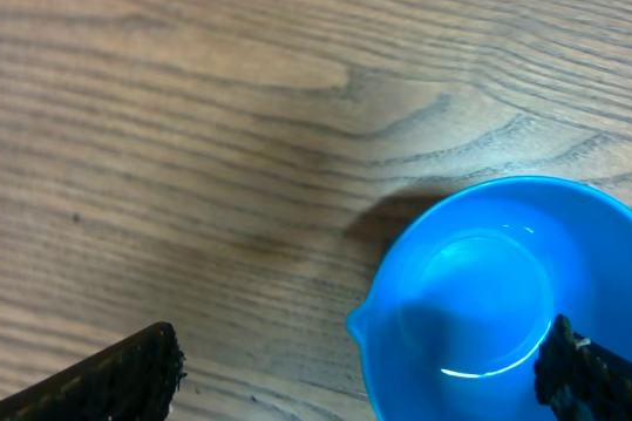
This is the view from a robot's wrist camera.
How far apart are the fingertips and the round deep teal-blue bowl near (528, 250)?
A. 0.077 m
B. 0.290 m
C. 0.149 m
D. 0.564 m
A
